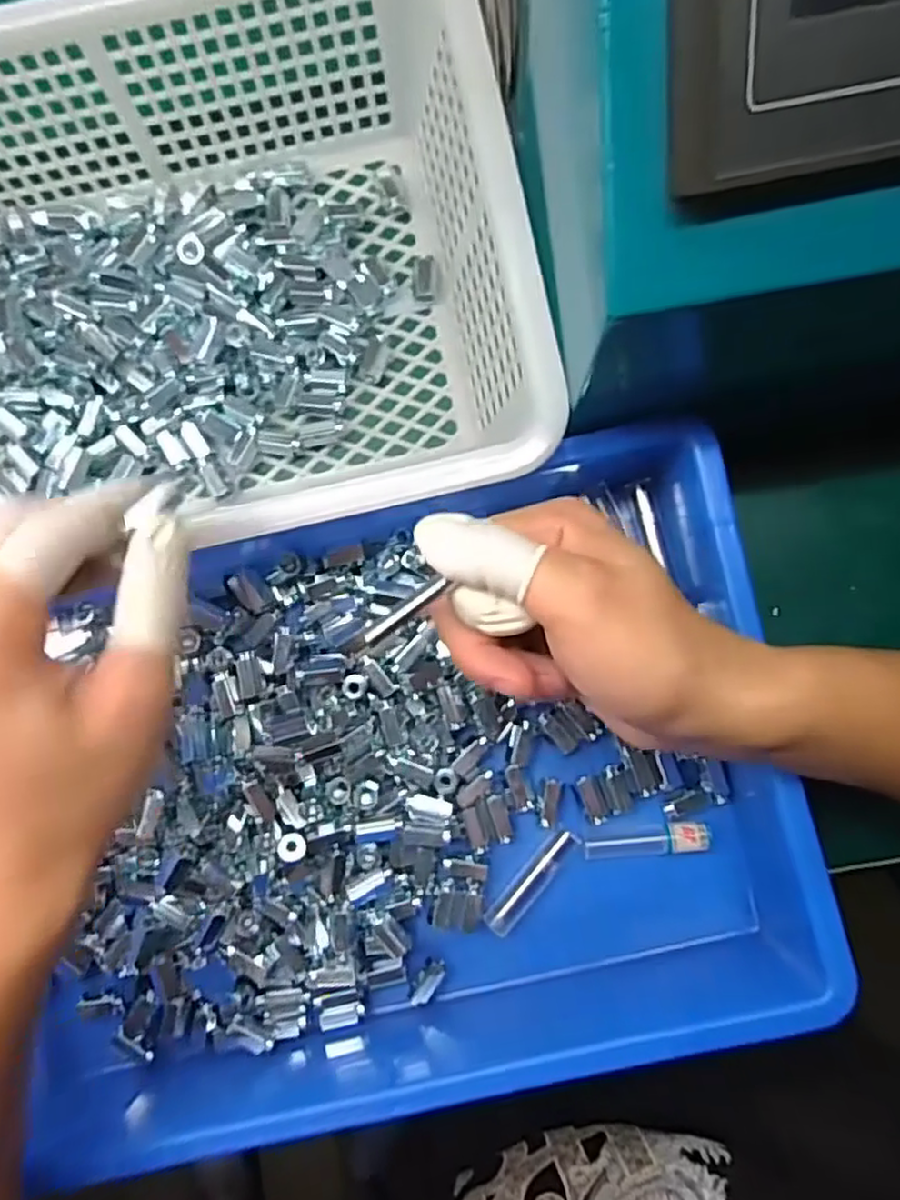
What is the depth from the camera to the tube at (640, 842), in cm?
33.5
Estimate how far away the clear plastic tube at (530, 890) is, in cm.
33.7
